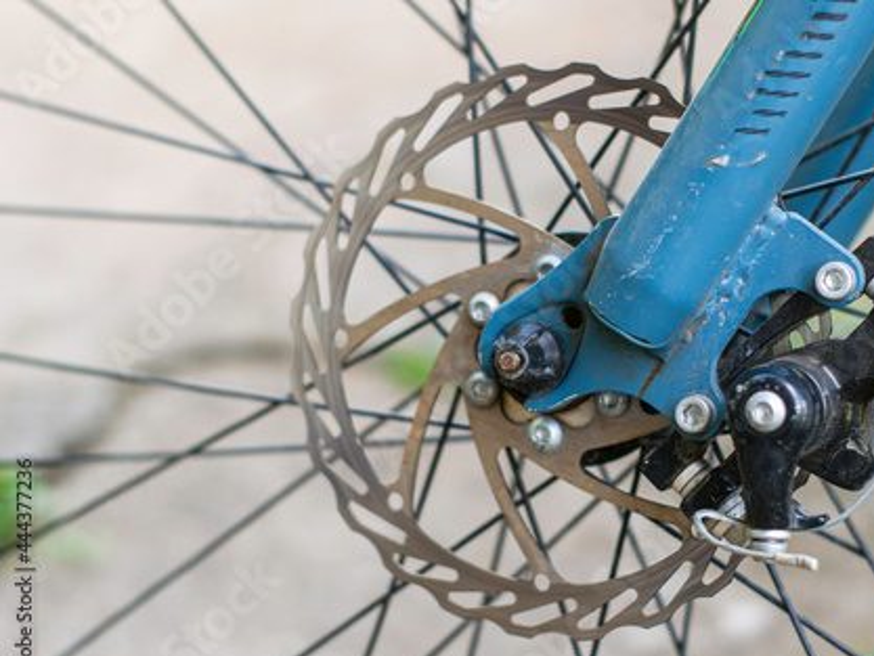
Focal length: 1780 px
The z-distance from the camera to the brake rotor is 20.1in.
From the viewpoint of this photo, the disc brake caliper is 17.7in away.
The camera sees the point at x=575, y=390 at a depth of 19.1in.
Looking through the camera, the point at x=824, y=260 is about 18.0in away.
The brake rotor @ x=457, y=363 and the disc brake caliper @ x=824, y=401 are 4.5in apart.
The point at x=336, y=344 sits 20.5in from the camera.
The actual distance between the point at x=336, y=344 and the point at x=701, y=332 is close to 4.5in.
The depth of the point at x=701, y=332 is 18.4in.
